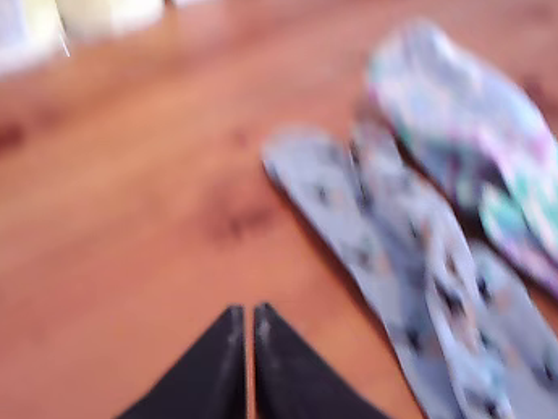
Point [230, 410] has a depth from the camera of 4.3 inches.
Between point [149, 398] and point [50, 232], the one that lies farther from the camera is point [50, 232].
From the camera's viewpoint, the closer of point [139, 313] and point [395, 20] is point [139, 313].
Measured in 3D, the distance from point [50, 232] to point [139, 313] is 3.9 inches.
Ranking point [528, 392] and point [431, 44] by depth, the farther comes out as point [431, 44].
